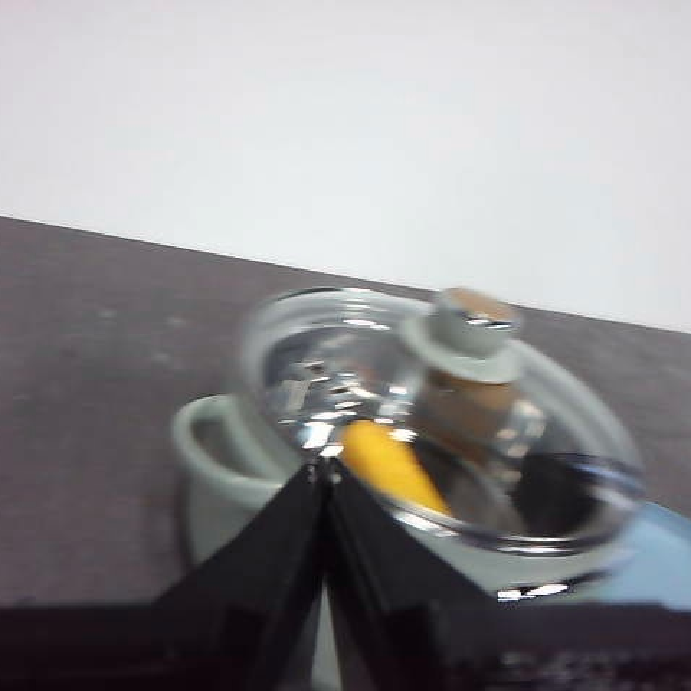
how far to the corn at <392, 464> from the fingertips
26.5 cm
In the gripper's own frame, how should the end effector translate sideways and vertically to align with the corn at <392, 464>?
right 4.0 cm, down 12.8 cm
